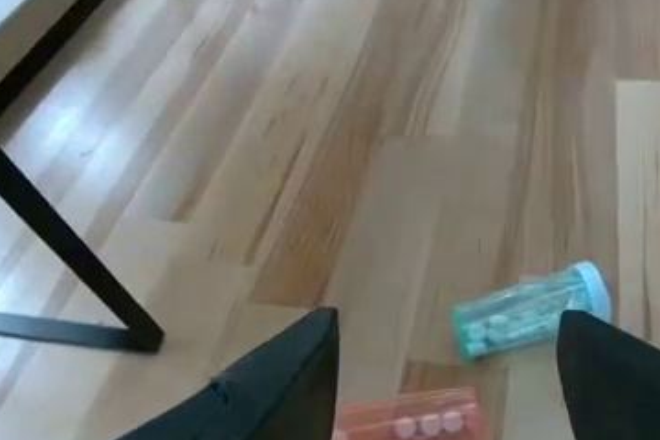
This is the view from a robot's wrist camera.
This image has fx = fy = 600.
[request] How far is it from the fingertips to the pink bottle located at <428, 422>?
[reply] Something like 4.8 inches.
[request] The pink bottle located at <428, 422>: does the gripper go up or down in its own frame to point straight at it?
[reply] You'd move down.
